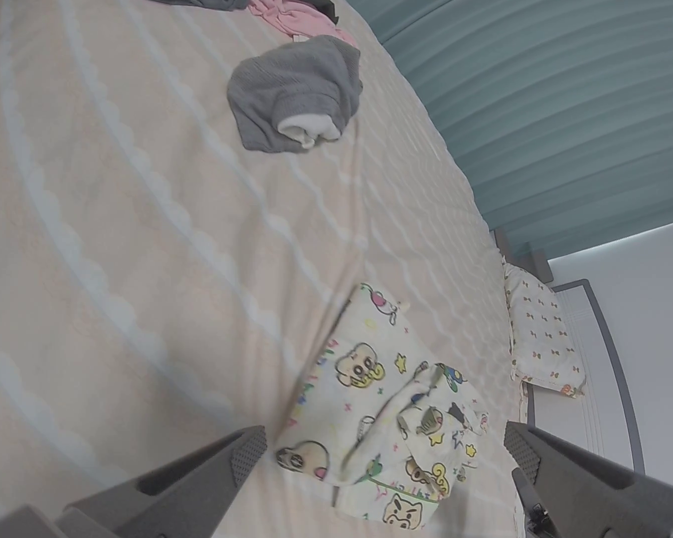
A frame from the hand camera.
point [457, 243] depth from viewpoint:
65.2 cm.
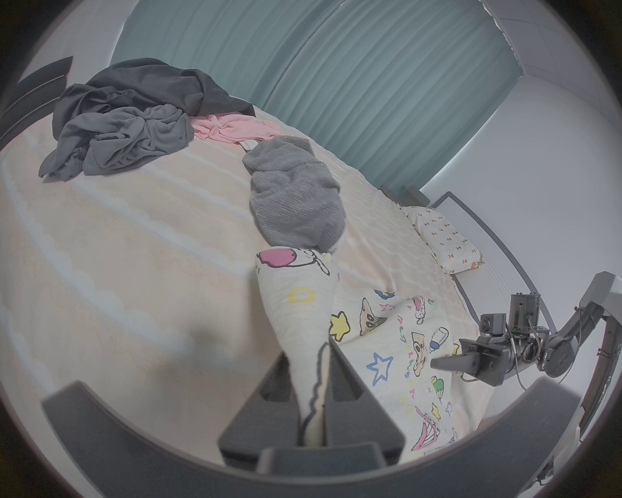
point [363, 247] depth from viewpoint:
31.3 cm.
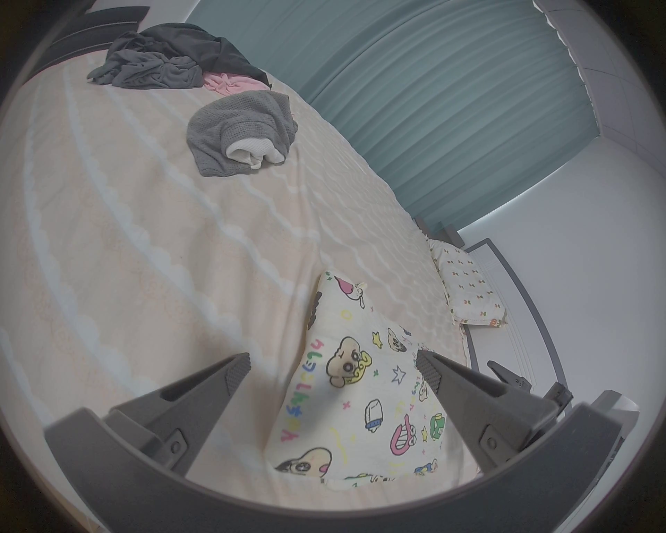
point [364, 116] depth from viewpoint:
106.0 cm.
